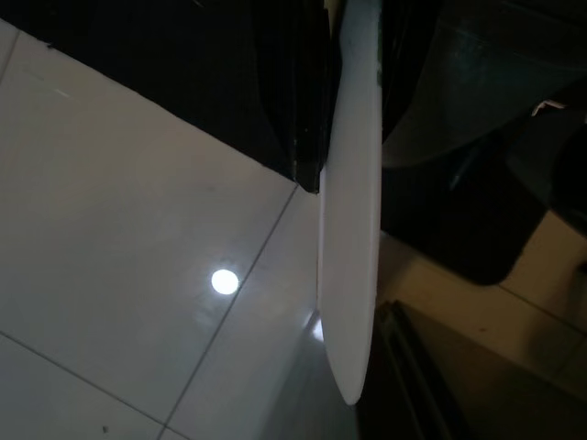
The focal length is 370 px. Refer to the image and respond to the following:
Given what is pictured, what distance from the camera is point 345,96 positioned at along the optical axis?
73 mm

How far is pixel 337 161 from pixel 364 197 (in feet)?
0.055

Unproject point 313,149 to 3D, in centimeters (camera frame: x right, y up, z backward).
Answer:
(0.5, 1.8, -8.3)

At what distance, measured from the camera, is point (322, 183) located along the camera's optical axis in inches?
3.87

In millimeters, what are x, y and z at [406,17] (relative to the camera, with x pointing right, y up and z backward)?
(20, 38, -63)

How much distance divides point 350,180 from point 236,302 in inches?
19.90

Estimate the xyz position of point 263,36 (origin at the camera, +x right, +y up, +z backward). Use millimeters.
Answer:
(-5, 37, -68)

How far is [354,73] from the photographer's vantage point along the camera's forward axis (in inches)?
2.71

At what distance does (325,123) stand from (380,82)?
0.057 ft

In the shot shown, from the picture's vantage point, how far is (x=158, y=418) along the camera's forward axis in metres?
0.572

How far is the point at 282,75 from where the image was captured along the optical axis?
7.1cm

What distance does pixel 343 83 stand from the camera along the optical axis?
7.3cm

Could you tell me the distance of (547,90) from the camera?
0.365 ft

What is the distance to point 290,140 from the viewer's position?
81mm

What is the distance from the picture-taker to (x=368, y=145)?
0.218 feet
